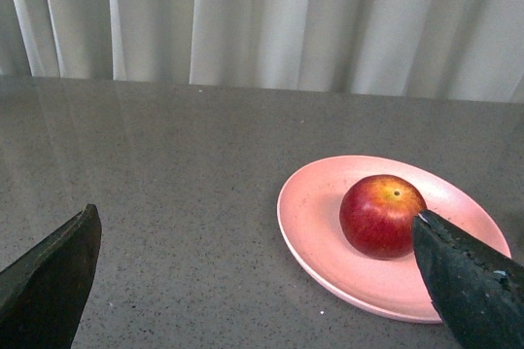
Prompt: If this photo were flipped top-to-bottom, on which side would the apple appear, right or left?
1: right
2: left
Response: 1

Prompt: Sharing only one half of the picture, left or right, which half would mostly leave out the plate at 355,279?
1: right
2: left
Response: 2

